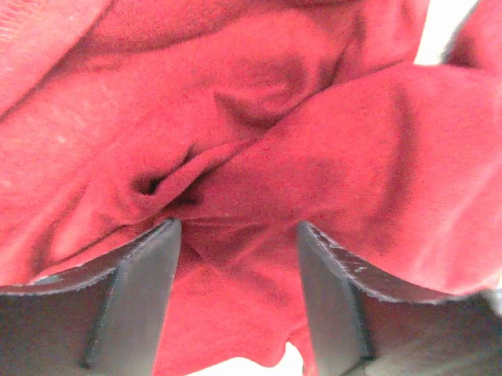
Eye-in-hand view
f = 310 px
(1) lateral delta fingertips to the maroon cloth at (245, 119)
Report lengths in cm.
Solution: I'd say 0.3 cm to the right.
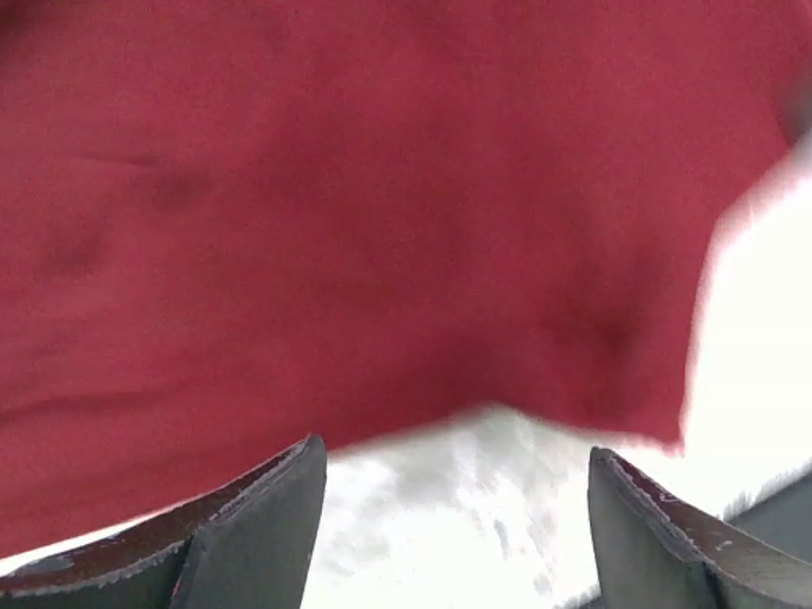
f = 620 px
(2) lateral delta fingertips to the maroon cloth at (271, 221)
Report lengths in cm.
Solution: I'd say 7.6 cm to the left.
